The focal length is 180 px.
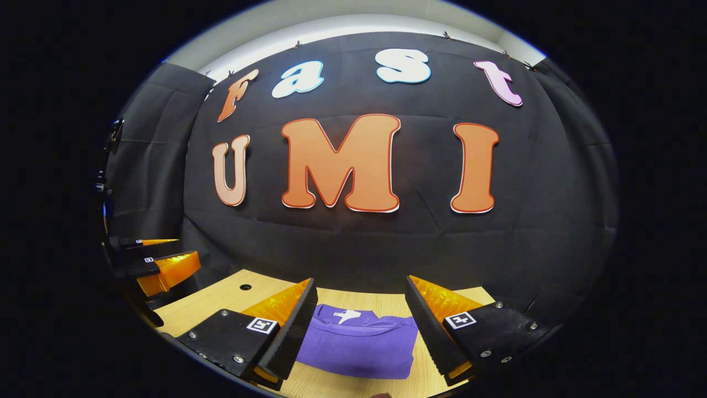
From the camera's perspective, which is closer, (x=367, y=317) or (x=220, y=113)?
(x=367, y=317)

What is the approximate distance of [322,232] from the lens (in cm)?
55.7

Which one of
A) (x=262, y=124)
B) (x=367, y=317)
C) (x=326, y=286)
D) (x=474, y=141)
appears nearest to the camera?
(x=474, y=141)

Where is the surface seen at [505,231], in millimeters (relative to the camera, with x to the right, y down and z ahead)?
(532, 108, 448)

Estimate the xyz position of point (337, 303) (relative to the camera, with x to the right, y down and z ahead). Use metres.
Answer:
(-0.061, 0.403, 0.545)

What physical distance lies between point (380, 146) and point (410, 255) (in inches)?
15.35

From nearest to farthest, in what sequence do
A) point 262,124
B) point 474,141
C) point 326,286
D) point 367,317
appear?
1. point 474,141
2. point 367,317
3. point 262,124
4. point 326,286

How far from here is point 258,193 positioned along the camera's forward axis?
56.3cm

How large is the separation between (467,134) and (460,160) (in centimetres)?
9.3

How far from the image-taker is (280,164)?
1.723 feet

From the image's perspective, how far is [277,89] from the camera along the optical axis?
1.611 feet

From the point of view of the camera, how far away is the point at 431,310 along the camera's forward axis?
8.3cm

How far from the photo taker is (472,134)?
15.68 inches

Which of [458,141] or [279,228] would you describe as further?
[279,228]

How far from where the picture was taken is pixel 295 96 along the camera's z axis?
479 mm

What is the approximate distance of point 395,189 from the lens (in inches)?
18.85

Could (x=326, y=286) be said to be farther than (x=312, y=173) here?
Yes

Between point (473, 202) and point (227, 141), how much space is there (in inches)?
36.74

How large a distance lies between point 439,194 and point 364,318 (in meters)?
0.479

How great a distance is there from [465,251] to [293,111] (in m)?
0.786

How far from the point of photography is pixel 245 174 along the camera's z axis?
555 millimetres

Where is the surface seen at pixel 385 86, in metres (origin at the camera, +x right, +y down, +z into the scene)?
(0.093, -0.405, 0.420)

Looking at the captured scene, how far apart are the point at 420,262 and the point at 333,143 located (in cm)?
50.2
